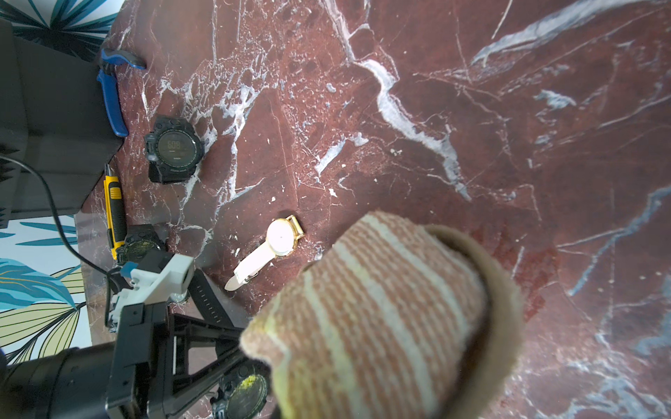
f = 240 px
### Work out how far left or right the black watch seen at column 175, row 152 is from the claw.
17.1 cm to the left.

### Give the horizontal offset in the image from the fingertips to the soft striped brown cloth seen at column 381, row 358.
1.6 cm to the right.

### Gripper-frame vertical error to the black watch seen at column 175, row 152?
2.2 cm up.

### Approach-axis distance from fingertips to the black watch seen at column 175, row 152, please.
19.3 cm.

